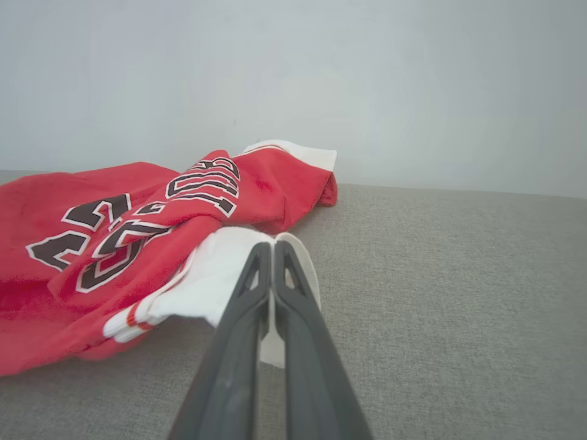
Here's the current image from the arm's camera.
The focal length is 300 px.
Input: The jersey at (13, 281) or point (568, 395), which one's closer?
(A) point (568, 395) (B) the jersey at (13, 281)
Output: (A) point (568, 395)
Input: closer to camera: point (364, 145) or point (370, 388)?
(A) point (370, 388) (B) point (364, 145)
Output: (A) point (370, 388)
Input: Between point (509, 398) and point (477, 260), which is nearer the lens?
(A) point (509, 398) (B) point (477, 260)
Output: (A) point (509, 398)
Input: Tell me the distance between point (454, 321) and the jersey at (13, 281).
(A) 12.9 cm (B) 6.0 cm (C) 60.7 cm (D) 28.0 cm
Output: (D) 28.0 cm
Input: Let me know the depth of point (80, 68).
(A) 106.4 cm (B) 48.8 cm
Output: (B) 48.8 cm
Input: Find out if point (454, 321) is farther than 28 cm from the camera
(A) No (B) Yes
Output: (A) No
